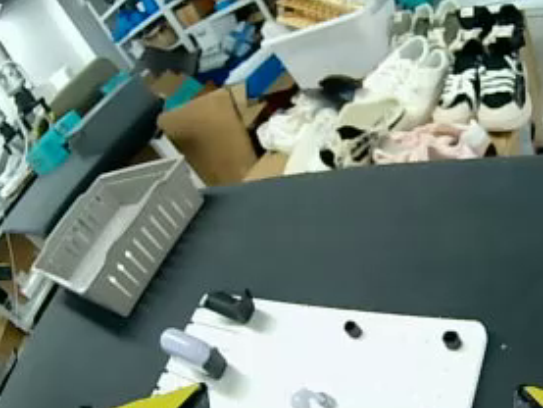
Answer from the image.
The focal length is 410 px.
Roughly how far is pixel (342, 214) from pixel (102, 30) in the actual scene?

531.3 cm

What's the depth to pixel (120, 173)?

75.9 cm

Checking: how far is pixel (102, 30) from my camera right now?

467.3 cm

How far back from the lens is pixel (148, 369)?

42.8 cm

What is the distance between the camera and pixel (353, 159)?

86.6 cm

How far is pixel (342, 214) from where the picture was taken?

43.1 cm

